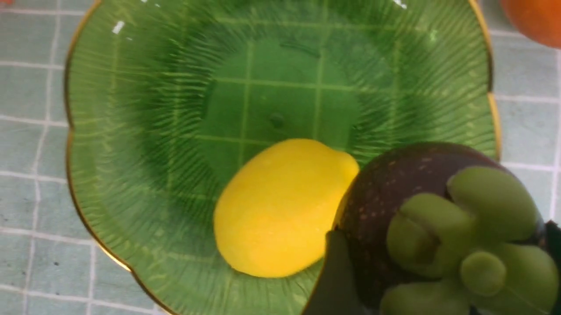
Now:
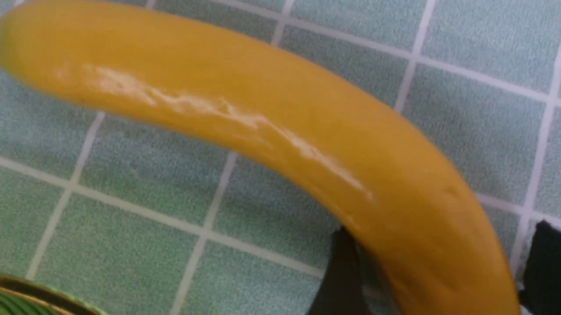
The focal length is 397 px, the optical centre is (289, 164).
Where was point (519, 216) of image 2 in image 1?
out of view
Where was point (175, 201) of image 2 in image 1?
out of view
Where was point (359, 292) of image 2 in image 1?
on the gripper
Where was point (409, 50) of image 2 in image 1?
out of view
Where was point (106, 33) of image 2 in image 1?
out of view
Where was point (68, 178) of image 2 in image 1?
out of view
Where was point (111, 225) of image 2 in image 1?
out of view
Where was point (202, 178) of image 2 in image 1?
out of view
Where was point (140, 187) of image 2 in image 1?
out of view
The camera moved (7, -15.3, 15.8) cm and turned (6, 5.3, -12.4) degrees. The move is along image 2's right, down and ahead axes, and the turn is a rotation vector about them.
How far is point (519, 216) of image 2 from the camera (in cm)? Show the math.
Match in image 1: out of view, so can't triangulate
Estimated depth ≈ 13.2 cm
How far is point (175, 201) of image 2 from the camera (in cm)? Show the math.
Match in image 1: out of view, so can't triangulate
Estimated depth ≈ 13.4 cm
